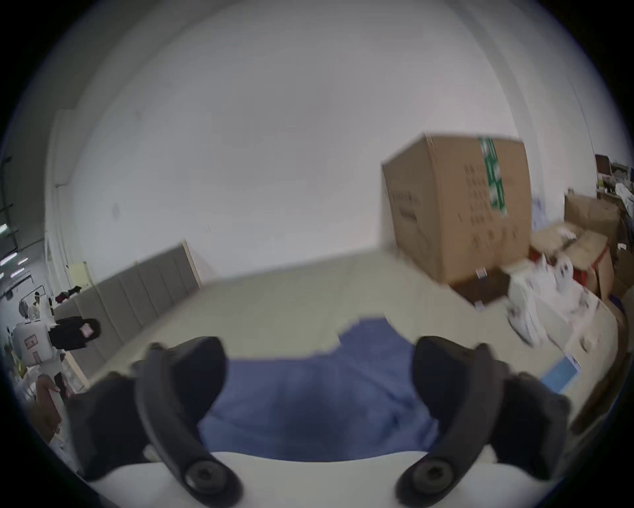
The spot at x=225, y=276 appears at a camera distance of 1337 millimeters.
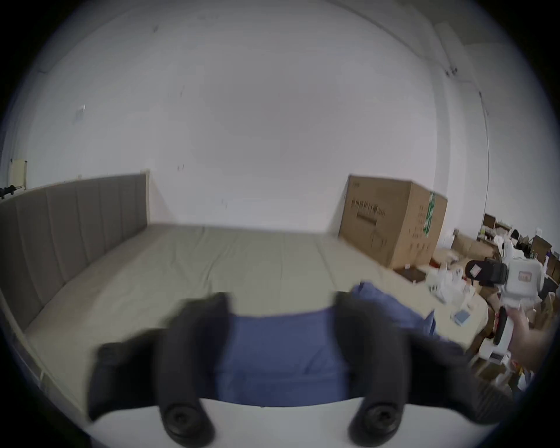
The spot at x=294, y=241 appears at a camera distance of 1027 millimeters.
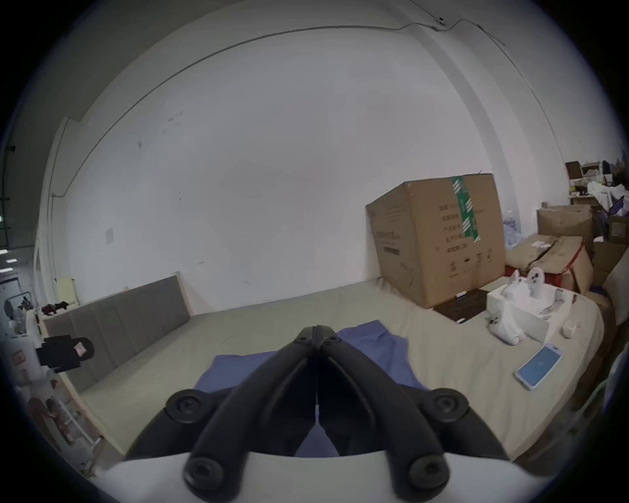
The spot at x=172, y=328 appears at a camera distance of 976 millimeters.
